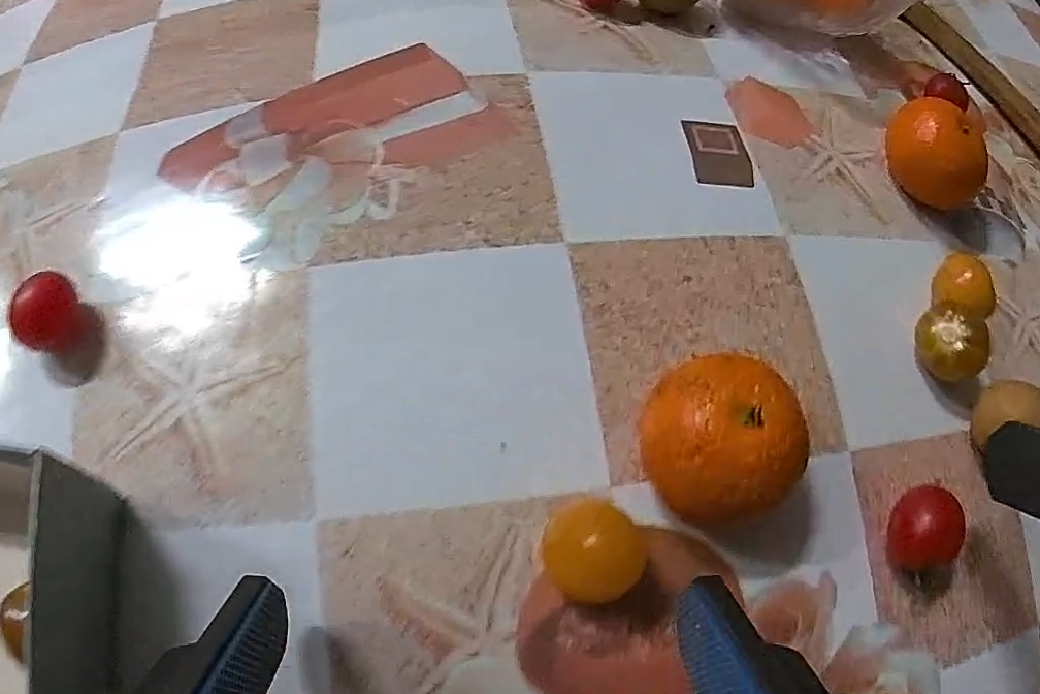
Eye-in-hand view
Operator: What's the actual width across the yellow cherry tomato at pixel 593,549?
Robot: 0.9 inches
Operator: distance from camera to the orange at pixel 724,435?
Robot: 4.5 inches
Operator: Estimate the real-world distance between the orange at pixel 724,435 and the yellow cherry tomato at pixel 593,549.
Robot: 1.3 inches
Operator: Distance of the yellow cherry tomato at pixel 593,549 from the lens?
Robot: 4.7 inches
